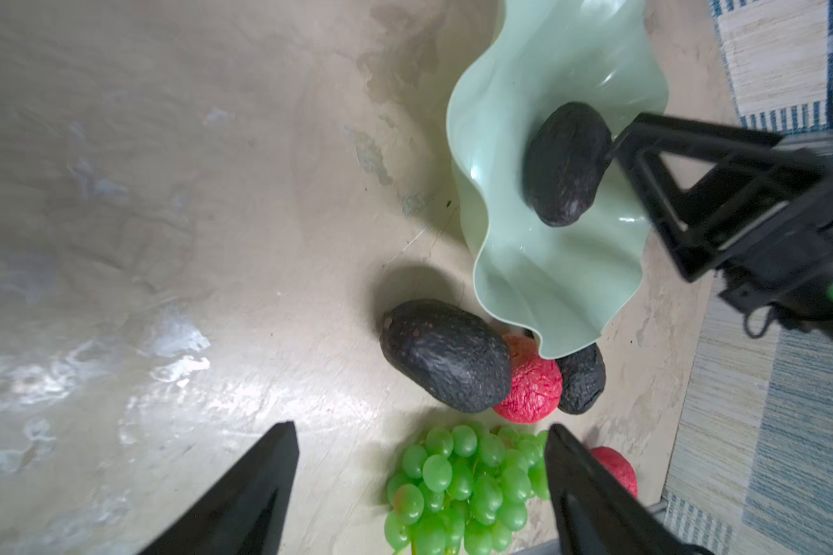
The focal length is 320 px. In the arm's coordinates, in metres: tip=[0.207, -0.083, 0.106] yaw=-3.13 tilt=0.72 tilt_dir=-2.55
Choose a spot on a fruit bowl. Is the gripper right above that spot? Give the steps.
Fruit bowl: pixel (548, 290)
Where the gripper would land: (309, 347)
Gap right in the picture ≈ 0.174 m
Gap up in the picture ≈ 0.014 m
Picture right, in the arm's axes = (cos(yaw), sin(yaw)) = (cos(-3.13), sin(-3.13)) = (-1.000, -0.012)
Picture up, in the arm's axes = (-sin(yaw), cos(yaw)) = (0.012, -1.000)
Move = gap right · picture right + gap up · picture up = 0.174 · (-1.000, -0.012) + 0.014 · (0.012, -1.000) = (-0.174, -0.016) m
Goal = tip + move = (0.207, -0.083) + (-0.174, -0.016) = (0.033, -0.099) m
Distance to move = √((-0.174)² + (-0.016)²) = 0.175 m
Lined up (within 0.02 m)? 0.175 ≥ 0.02, so no
